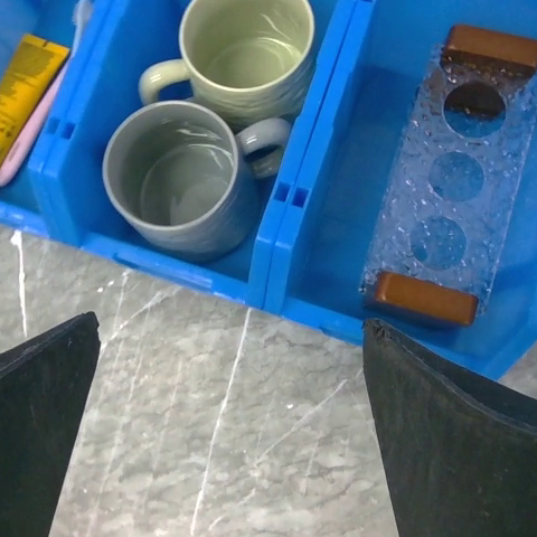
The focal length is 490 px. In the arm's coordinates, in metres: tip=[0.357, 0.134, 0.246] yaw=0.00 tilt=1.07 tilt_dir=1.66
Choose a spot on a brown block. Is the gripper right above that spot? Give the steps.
Brown block: at (408, 295)
Going straight down, the gripper lands at: (288, 346)
Offset right in the image: about 0.080 m
Offset up in the image: about 0.028 m
Image right, in the arm's axes = (cos(yaw), sin(yaw)) = (cos(0.00), sin(0.00)) = (1.000, 0.000)
Image up, in the arm's axes = (-sin(yaw), cos(yaw)) = (0.000, 1.000)
Move = offset right * image right + offset up * image up = 0.080 * (1.000, 0.000) + 0.028 * (0.000, 1.000) = (0.080, 0.028) m
New position = tip + move = (0.357, 0.134) + (0.080, 0.028) = (0.437, 0.162) m
Length of the move = sqrt(0.080^2 + 0.028^2) = 0.085 m
Lined up (within 0.02 m)? 0.085 >= 0.02, so no
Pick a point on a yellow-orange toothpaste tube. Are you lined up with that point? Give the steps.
Yellow-orange toothpaste tube: at (39, 55)
Going straight down, the gripper lands at: (288, 346)
Offset right in the image: about -0.215 m
Offset up in the image: about 0.254 m
Image right, in the arm's axes = (cos(yaw), sin(yaw)) = (cos(0.00), sin(0.00)) = (1.000, 0.000)
Image up, in the arm's axes = (-sin(yaw), cos(yaw)) = (0.000, 1.000)
Move = offset right * image right + offset up * image up = -0.215 * (1.000, 0.000) + 0.254 * (0.000, 1.000) = (-0.215, 0.254) m
New position = tip + move = (0.357, 0.134) + (-0.215, 0.254) = (0.142, 0.388) m
Length of the move = sqrt((-0.215)^2 + 0.254^2) = 0.333 m
Lined up (within 0.02 m)? 0.333 >= 0.02, so no
